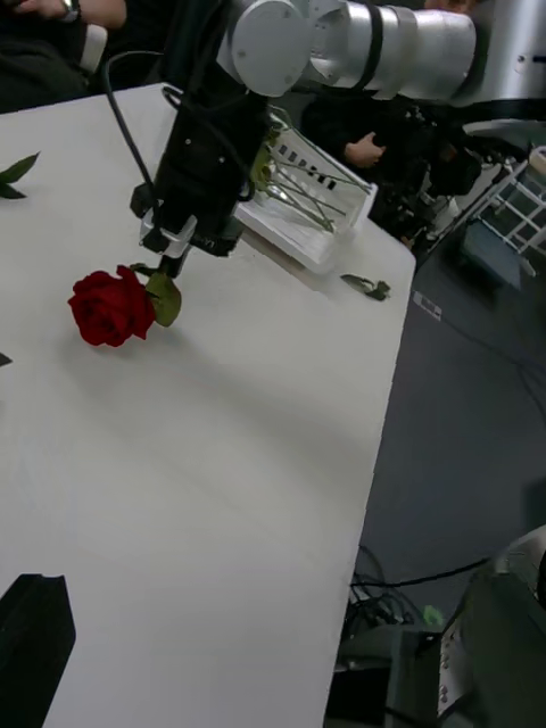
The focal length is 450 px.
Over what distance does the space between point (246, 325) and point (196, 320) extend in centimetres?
7.7

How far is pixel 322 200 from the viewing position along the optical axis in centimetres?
94.9

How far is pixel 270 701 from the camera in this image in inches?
14.39

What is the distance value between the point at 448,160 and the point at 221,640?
3.550ft

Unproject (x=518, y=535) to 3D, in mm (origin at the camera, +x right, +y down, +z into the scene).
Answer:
(1038, 719, 1852)

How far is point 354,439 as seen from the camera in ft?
1.99

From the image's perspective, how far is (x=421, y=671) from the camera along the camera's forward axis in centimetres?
57.6

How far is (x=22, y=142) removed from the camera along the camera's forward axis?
646 mm

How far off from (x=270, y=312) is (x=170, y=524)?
0.37 m

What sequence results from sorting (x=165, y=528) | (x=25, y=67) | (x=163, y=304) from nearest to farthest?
1. (x=165, y=528)
2. (x=163, y=304)
3. (x=25, y=67)

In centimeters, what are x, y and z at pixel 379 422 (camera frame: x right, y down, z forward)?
(15.9, 8.6, 65.3)

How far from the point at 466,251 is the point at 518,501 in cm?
195.2

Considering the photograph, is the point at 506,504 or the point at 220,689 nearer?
the point at 220,689

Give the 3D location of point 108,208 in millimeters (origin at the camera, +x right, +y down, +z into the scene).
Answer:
(-236, -227, 649)

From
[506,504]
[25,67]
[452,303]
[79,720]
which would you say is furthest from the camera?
[452,303]

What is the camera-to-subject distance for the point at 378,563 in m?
1.44

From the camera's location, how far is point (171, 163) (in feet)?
1.36

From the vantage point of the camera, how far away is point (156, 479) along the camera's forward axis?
0.43 metres

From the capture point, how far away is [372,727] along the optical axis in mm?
584

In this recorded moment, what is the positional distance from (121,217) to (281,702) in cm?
61.6

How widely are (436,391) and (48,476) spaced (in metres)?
2.08

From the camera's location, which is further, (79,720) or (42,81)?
(42,81)

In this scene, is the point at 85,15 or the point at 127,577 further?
the point at 85,15
